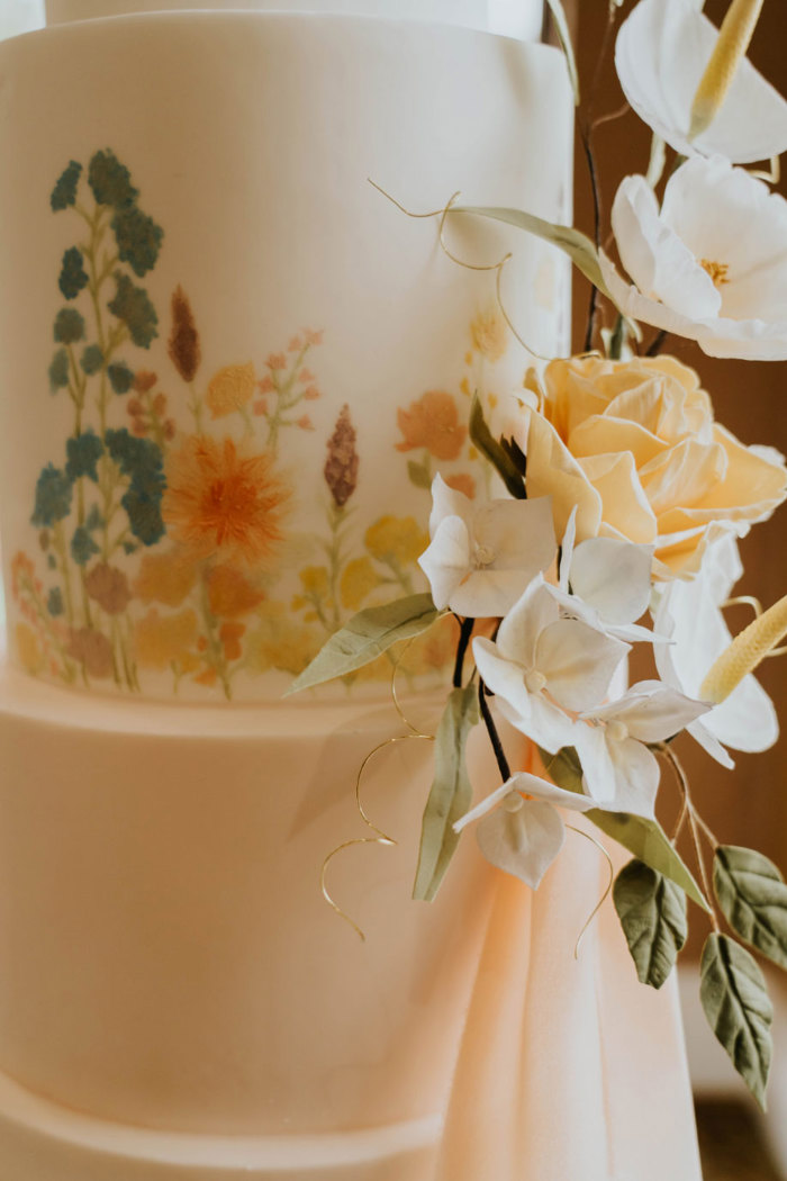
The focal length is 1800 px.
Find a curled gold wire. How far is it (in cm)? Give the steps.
Pixel: (470, 264)
Endpoints: (371, 180), (550, 359)
Span in pixels = sqrt((550 - 371)**2 + (359 - 180)**2) = 253 px
Physical span ~ 6.5 cm
Distance = focal length * physical span / span in pixels = 1800 * 6.5 / 253 = 46.2 cm
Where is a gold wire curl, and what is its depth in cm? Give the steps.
Pixel: (358, 798)
Endpoints: (336, 913), (414, 637)
Span in pixels = sqrt((414 - 336)**2 + (913 - 637)**2) = 287 px
Physical span ~ 7.4 cm
Distance = focal length * physical span / span in pixels = 1800 * 7.4 / 287 = 46.4 cm
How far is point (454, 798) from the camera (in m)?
0.436
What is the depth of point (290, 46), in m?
0.443
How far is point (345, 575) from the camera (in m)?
0.461
